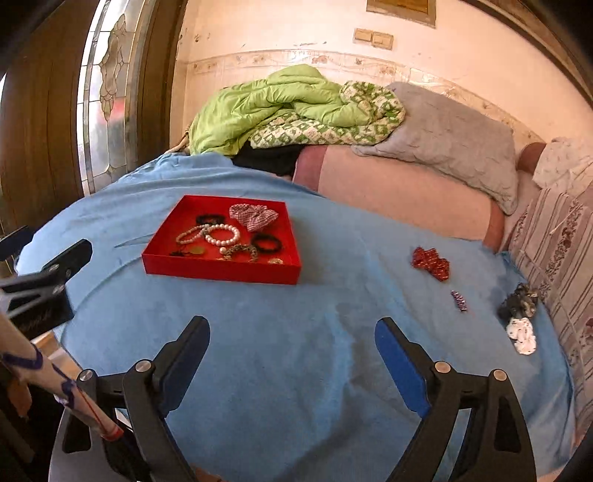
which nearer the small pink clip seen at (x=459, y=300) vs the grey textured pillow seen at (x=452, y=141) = The small pink clip.
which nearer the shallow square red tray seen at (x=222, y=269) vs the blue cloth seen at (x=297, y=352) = The blue cloth.
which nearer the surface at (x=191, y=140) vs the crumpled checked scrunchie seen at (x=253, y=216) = The crumpled checked scrunchie seen at (x=253, y=216).
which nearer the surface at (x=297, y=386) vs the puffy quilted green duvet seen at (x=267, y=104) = The surface at (x=297, y=386).
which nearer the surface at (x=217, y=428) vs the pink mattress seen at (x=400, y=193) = The surface at (x=217, y=428).
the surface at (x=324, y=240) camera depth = 46.0 centimeters.
